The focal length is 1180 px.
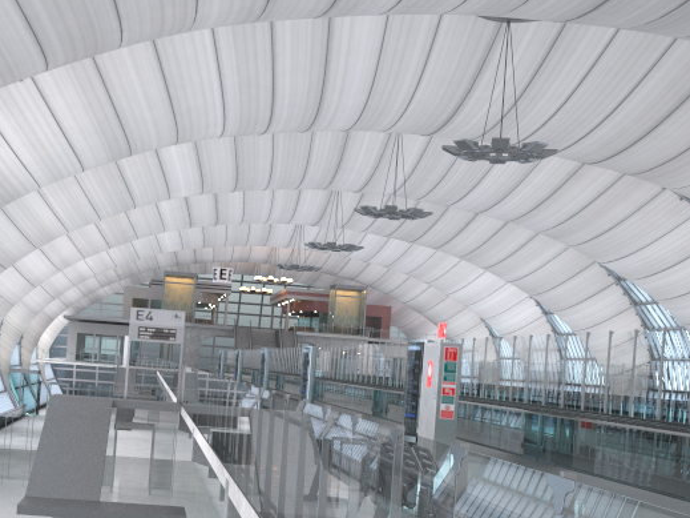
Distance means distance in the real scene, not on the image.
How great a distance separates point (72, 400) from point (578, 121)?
26805 mm

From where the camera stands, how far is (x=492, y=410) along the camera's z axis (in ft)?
64.8

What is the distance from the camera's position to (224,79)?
4550 centimetres

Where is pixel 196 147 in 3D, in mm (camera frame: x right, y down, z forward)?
(-7918, -5932, 62662)

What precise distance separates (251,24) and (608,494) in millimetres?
41607

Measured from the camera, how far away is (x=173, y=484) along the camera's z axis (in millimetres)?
57142

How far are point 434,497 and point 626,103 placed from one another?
45769mm

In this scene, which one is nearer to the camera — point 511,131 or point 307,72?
point 307,72

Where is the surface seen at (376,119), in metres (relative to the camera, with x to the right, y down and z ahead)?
(1.29, -5.86, 50.71)

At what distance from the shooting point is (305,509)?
7212mm

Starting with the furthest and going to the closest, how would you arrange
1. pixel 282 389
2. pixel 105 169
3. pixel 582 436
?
pixel 105 169 > pixel 282 389 > pixel 582 436

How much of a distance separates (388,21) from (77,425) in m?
21.0

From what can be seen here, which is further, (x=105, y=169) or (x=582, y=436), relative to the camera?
(x=105, y=169)

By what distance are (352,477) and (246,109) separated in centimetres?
4304

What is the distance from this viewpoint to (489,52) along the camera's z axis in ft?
150

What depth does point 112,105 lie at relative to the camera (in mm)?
45092

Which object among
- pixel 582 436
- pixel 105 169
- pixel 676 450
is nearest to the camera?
pixel 676 450

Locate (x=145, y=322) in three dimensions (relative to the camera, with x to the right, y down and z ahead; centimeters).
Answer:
(-564, 180, 3300)

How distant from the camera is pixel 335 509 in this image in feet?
20.1

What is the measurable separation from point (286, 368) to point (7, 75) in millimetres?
32040

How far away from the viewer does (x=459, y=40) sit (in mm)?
45100

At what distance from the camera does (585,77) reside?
47.0 metres
